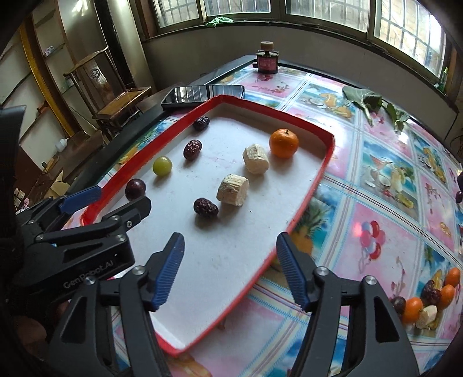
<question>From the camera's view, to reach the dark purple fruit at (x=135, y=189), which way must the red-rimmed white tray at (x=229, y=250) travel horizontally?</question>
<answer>left</answer>
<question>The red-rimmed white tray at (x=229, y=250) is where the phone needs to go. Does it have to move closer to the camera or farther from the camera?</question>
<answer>closer</answer>
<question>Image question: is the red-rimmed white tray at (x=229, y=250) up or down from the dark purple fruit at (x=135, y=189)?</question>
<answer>down</answer>
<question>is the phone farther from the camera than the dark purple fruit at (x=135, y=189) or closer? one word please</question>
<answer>farther</answer>
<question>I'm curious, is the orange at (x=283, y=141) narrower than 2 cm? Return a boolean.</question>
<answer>false</answer>
